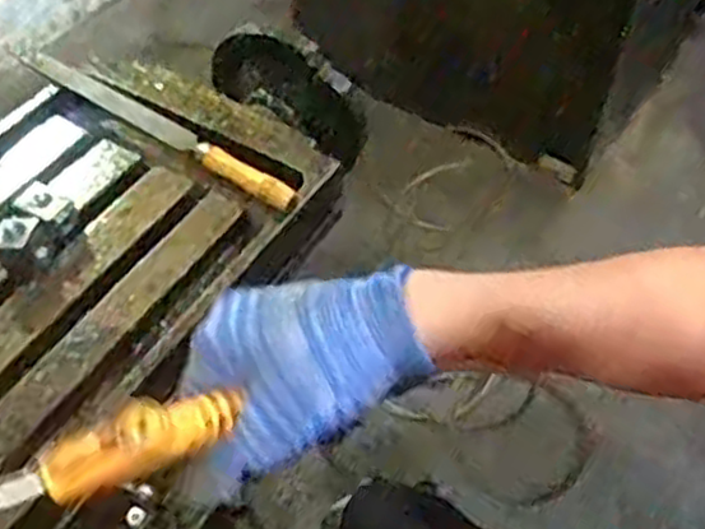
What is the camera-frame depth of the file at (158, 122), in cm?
66.6
